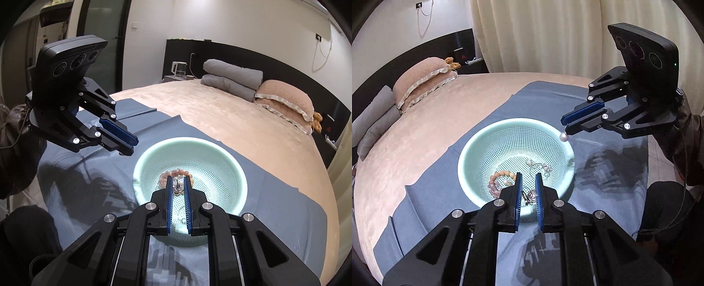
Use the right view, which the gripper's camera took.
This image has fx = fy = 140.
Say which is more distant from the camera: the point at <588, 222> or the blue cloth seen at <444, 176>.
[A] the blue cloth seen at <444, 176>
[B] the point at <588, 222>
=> A
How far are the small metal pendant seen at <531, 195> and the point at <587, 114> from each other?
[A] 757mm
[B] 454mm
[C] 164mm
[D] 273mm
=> C
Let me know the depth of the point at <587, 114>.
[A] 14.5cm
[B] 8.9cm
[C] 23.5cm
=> A
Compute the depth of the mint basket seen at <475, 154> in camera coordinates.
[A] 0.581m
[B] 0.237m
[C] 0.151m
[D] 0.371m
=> B
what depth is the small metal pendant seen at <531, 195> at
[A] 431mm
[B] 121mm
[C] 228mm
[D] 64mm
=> C
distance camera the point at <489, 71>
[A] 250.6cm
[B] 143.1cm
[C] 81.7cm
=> B
